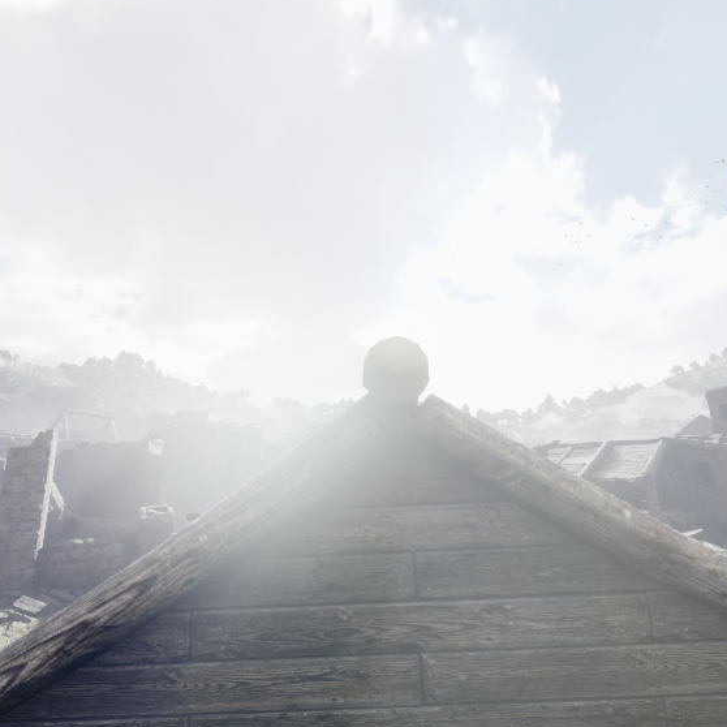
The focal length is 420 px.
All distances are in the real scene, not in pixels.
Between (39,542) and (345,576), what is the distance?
758 inches

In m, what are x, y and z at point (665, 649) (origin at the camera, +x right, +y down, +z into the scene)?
(1.93, 1.83, 2.73)

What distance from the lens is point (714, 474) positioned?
17187mm

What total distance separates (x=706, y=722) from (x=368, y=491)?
2.50 meters

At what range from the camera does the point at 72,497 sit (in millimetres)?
32215

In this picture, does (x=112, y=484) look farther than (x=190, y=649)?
Yes

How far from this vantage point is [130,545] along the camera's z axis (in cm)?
1771

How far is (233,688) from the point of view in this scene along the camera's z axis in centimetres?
277

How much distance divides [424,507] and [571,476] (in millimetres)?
1000

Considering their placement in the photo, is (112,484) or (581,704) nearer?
(581,704)

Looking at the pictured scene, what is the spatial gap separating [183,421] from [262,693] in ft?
188

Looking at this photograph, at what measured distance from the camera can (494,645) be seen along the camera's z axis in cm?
276

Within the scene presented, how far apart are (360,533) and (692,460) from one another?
2067cm

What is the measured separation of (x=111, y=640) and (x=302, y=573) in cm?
127

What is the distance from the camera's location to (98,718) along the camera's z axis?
277 centimetres

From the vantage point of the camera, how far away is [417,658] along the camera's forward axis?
9.07 feet

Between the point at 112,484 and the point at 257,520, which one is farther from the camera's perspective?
the point at 112,484

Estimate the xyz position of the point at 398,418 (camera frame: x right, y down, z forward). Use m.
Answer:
(0.23, 0.37, 2.76)

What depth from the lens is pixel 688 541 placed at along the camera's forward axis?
278cm

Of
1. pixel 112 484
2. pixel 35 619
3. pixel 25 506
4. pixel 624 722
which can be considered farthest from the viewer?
pixel 112 484

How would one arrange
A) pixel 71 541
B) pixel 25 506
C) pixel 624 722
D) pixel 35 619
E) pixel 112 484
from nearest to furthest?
pixel 624 722, pixel 35 619, pixel 25 506, pixel 71 541, pixel 112 484

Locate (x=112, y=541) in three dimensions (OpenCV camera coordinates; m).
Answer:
(-10.28, 7.32, 17.45)

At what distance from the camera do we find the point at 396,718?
2.72 m
